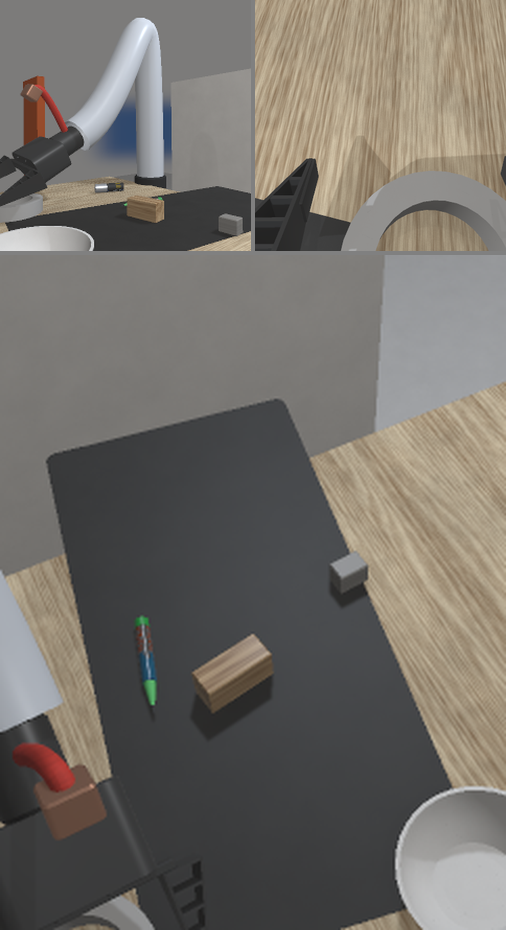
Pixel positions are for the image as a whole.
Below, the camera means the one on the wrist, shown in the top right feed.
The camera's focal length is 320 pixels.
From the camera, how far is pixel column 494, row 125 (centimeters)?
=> approximately 24.3cm
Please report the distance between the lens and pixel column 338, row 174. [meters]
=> approximately 0.215m
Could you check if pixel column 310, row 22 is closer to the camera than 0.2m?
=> no
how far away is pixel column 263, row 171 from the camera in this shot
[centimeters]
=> approximately 21.3cm
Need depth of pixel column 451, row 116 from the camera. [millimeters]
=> approximately 244mm
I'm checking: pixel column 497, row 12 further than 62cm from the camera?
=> no
